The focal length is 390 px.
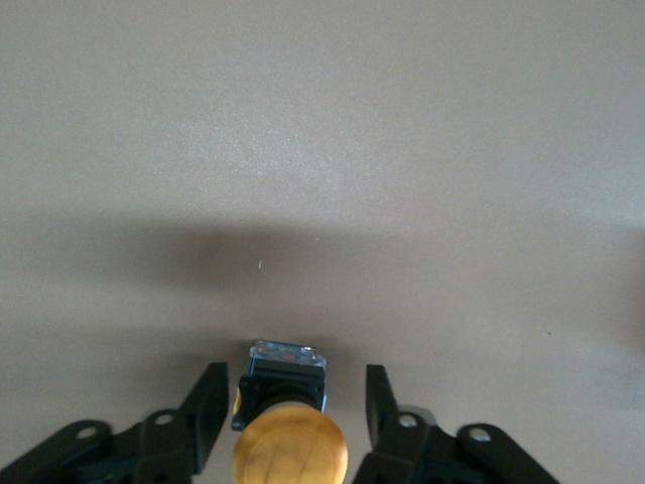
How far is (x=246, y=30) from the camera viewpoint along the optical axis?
0.185 metres

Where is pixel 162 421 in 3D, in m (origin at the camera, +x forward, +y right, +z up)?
(0.112, -0.047, -0.052)

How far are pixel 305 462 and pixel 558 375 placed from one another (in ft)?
0.577

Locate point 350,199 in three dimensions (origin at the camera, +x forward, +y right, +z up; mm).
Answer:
(200, 13, 23)

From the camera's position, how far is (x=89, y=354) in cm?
18.7

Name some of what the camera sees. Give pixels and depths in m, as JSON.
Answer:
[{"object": "yellow button", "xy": [289, 444], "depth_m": 0.127}]

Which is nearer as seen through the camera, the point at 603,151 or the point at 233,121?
the point at 233,121

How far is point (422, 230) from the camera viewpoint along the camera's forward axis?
20.7 cm

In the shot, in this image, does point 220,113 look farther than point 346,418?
No

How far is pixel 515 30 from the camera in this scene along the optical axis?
8.08 inches

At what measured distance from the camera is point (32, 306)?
18.1 centimetres

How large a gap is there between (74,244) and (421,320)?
0.584 ft

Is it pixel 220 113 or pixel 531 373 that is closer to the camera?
pixel 220 113

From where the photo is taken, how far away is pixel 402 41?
0.646ft

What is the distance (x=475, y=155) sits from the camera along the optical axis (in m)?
0.208

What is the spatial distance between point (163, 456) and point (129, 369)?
0.112 meters

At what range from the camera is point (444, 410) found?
21.8cm

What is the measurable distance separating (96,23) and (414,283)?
19.7 centimetres
